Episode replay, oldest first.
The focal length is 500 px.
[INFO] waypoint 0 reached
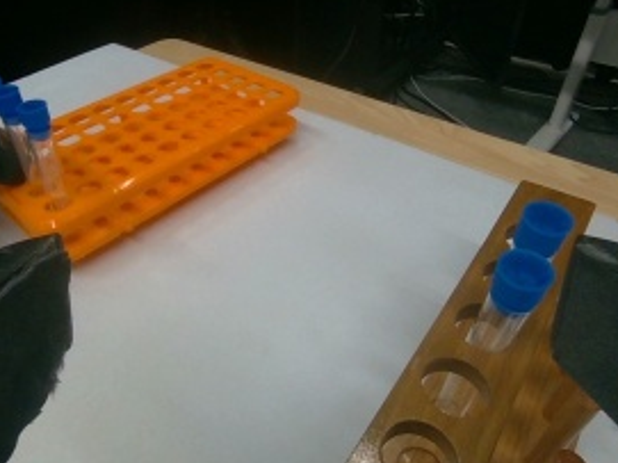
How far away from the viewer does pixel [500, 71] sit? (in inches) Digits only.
63.9
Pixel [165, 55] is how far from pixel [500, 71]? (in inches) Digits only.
50.6
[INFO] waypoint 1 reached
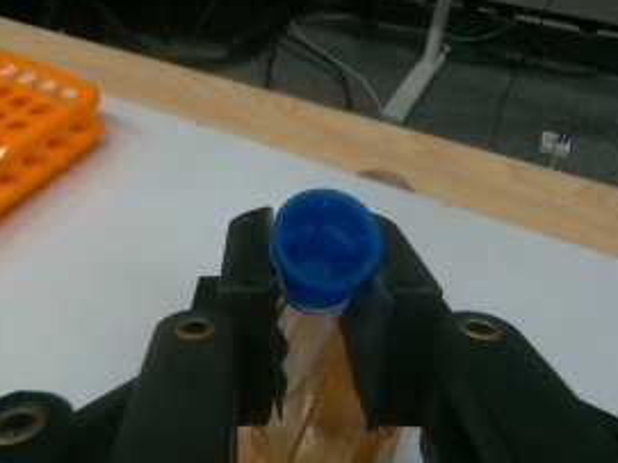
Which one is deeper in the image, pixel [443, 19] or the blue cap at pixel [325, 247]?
pixel [443, 19]
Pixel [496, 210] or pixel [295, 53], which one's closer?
pixel [496, 210]
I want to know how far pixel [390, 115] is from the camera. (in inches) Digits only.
58.0
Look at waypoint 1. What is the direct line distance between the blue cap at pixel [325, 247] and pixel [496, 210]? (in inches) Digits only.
12.1
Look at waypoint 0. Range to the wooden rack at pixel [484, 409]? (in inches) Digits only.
6.6
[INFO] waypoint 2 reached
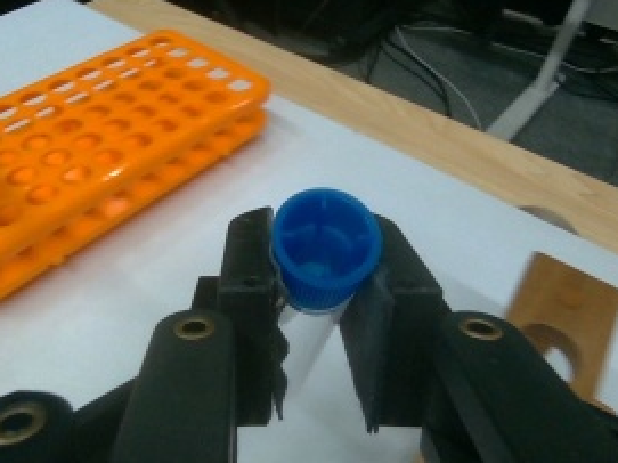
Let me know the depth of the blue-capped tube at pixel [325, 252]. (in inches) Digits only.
3.8
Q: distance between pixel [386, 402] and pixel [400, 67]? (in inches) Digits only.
69.6
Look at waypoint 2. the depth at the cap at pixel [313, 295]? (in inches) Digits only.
3.4
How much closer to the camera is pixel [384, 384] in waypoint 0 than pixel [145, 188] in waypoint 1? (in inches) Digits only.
2.9
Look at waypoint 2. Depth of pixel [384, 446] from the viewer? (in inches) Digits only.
9.4
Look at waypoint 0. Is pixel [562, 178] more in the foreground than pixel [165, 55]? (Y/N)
Y
